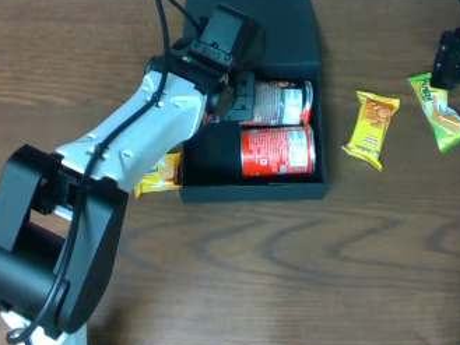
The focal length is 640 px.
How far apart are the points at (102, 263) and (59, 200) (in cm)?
6.2
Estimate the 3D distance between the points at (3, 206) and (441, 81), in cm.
49.8
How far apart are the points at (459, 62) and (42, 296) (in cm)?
49.8
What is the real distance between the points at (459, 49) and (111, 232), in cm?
44.8
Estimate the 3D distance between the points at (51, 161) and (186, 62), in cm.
21.2
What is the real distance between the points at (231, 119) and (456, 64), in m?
0.283
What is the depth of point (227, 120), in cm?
82.3
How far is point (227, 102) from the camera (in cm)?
69.0
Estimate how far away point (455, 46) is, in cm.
71.9
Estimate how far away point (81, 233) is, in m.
0.464
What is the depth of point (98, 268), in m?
0.487
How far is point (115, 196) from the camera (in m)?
0.470
